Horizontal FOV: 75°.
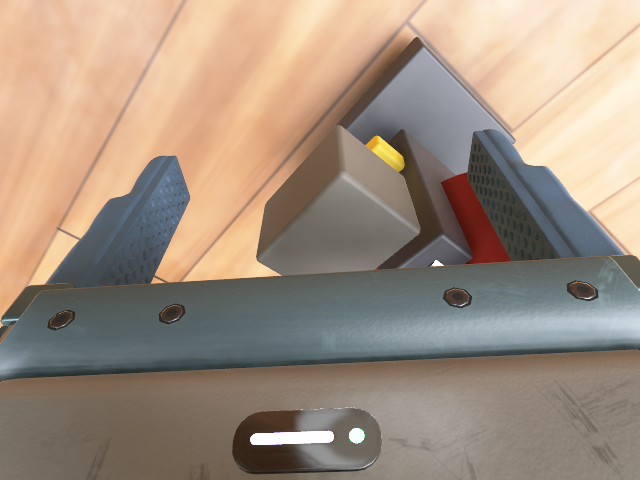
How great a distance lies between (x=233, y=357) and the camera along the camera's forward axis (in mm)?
66

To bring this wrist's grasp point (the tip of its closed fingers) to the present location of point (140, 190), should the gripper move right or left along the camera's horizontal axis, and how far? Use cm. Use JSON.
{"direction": "left", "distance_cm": 6.1}

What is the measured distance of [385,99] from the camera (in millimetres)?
245

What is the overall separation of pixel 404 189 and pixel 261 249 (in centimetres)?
5.5

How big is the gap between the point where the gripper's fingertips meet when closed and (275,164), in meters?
0.16

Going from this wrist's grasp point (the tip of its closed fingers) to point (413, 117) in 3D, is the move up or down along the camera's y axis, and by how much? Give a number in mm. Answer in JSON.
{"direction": "up", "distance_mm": 46}

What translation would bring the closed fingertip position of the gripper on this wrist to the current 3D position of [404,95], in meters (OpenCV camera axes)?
(0.048, -0.056, 0.083)

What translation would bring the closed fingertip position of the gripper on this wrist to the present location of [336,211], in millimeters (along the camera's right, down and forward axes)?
(4, 20, -35)

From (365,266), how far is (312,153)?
0.146 ft

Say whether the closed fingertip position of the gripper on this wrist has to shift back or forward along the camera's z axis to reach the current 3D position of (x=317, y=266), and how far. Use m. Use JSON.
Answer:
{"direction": "back", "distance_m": 0.021}

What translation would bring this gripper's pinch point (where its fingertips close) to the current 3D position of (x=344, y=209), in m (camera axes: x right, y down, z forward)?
(0.006, 0.019, -0.035)

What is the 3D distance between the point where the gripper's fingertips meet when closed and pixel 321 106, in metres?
0.14

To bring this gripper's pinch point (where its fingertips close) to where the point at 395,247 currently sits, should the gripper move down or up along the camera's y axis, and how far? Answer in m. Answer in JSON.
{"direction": "down", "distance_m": 0.031}

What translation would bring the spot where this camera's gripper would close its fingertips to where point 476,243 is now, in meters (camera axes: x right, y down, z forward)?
(0.064, 0.030, 0.011)

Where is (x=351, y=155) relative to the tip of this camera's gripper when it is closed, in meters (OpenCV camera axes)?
(0.009, 0.002, -0.030)

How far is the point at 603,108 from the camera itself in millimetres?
287

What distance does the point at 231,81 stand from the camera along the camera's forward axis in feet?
0.90

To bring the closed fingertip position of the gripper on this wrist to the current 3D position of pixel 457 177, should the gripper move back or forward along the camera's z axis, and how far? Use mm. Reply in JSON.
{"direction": "forward", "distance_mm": 44}

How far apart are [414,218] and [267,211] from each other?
0.181 feet

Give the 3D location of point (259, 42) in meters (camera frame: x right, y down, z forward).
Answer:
(-0.038, -0.123, 0.259)
